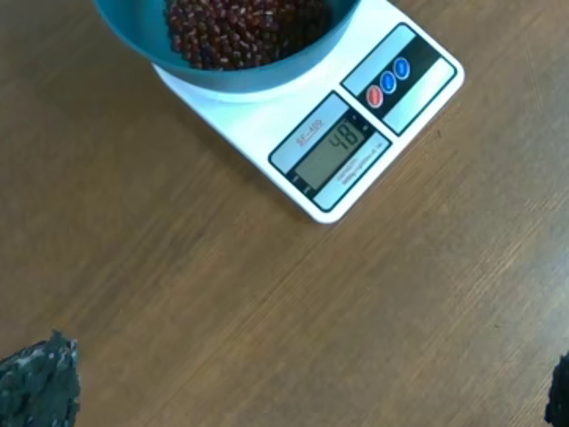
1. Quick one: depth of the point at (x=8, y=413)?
7.9 cm
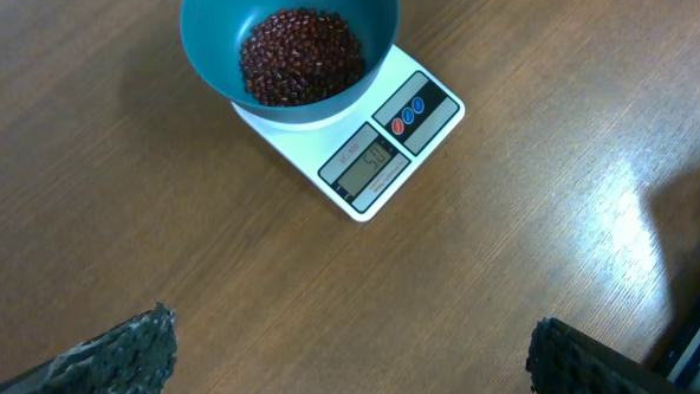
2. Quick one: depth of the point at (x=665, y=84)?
37.9 cm
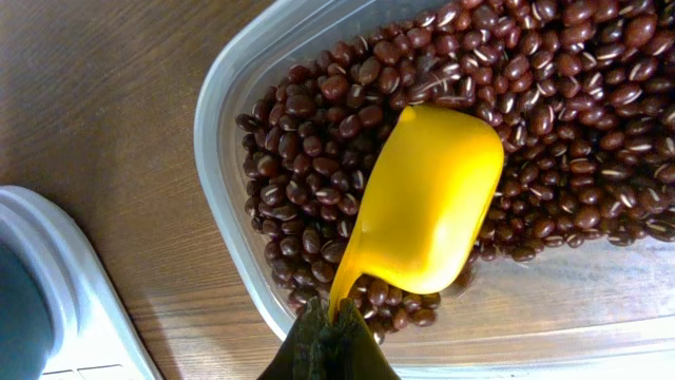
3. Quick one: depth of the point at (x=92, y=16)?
21.1 cm
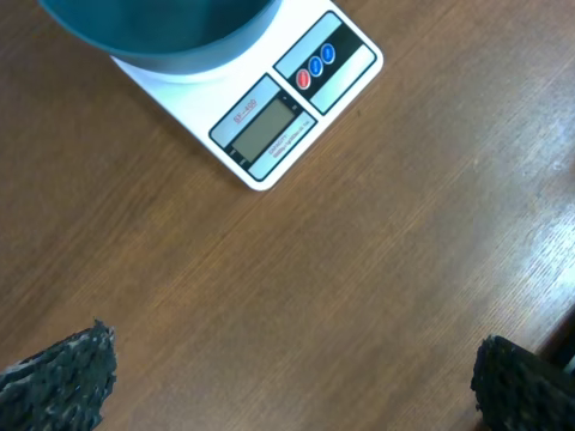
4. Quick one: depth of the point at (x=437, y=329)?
30.7 cm
